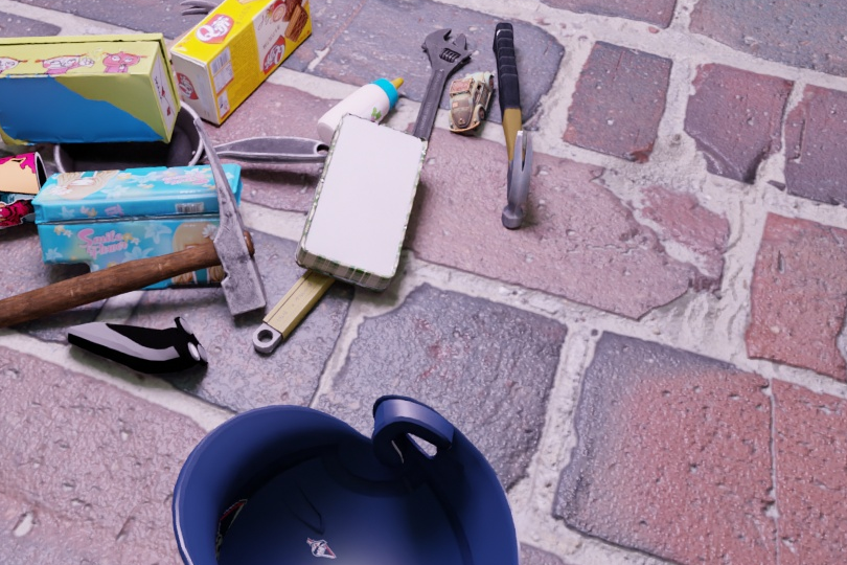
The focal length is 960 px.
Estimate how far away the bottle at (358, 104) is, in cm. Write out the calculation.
Edge pixels: (317, 128), (399, 91)
True span across the line of sight ≈ 11.8 cm
Span in pixels = √((399 − 317)² + (128 − 91)²) = 90 px
Depth = focal length × true span ÷ span in pixels = 960 × 11.8 ÷ 90 = 125.9 cm
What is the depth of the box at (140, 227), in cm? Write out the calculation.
Edge pixels: (37, 233), (218, 223)
True span across the line of sight ≈ 21.1 cm
Span in pixels = √((218 − 37)² + (233 − 223)²) = 181 px
Depth = focal length × true span ÷ span in pixels = 960 × 21.1 ÷ 181 = 111.9 cm
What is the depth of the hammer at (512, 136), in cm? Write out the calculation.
Edge pixels: (508, 23), (520, 228)
True span across the line of sight ≈ 26.5 cm
Span in pixels = √((520 − 508)² + (228 − 23)²) = 205 px
Depth = focal length × true span ÷ span in pixels = 960 × 26.5 ÷ 205 = 124.1 cm
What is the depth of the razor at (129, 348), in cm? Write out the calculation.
Edge pixels: (70, 343), (195, 335)
True span across the line of sight ≈ 13.3 cm
Span in pixels = √((195 − 70)² + (343 − 335)²) = 125 px
Depth = focal length × true span ÷ span in pixels = 960 × 13.3 ÷ 125 = 102.1 cm
